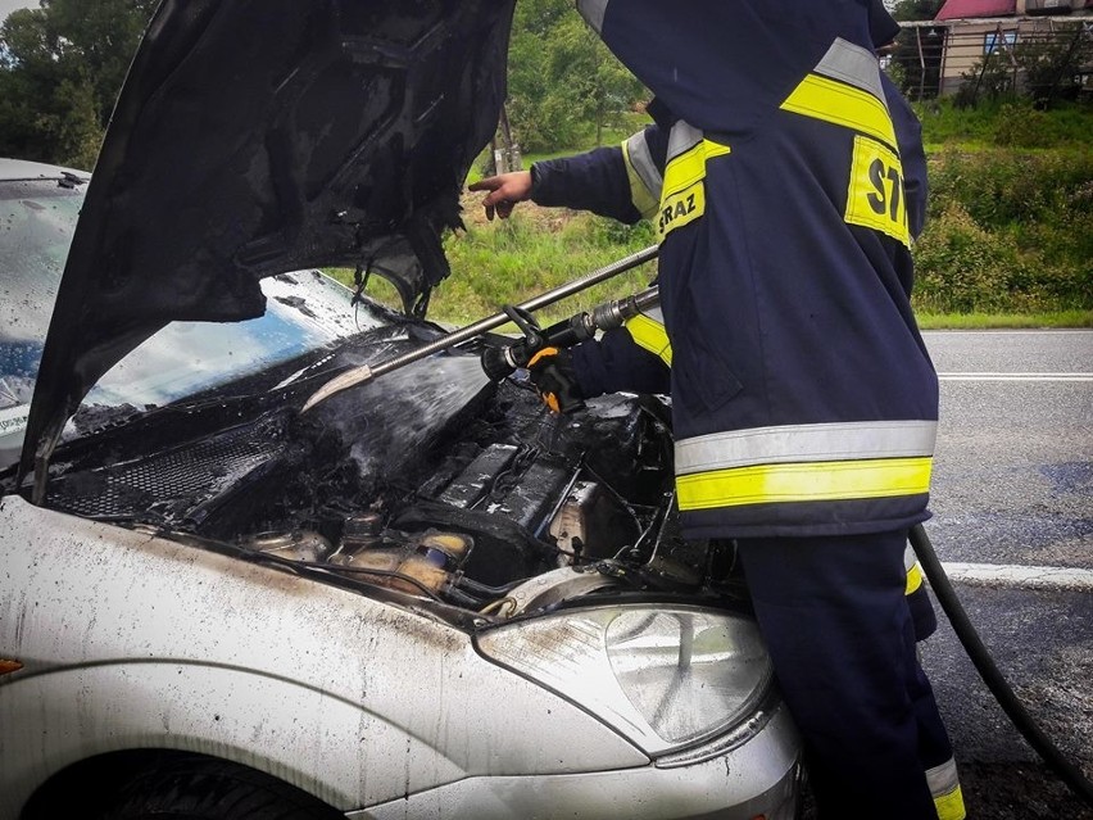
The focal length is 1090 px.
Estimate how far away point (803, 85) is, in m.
1.807
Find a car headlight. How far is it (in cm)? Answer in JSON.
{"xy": [644, 666], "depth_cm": 172.0}
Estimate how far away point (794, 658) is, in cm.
179.8
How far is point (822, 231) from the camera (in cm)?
178.9
